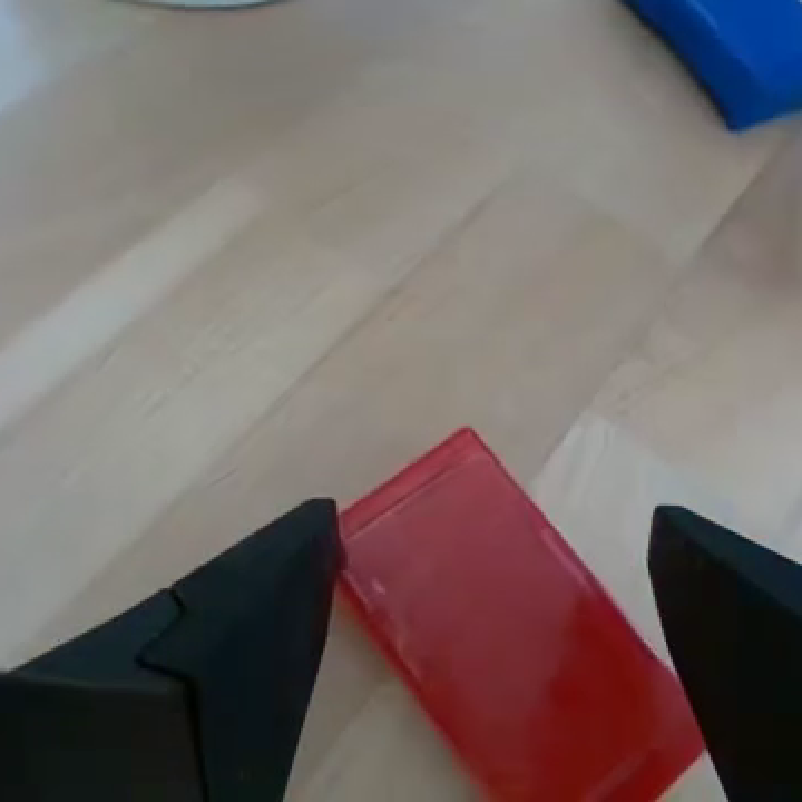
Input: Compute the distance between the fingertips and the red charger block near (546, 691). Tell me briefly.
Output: Around 2.7 cm to the red charger block near (546, 691).
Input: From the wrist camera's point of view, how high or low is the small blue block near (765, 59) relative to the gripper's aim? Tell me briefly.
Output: 7.7 cm up relative to the gripper axis.
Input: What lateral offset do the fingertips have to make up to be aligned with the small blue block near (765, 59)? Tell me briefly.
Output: Maybe 7.8 cm to the right.
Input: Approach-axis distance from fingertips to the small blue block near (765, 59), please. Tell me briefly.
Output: Something like 10.8 cm.
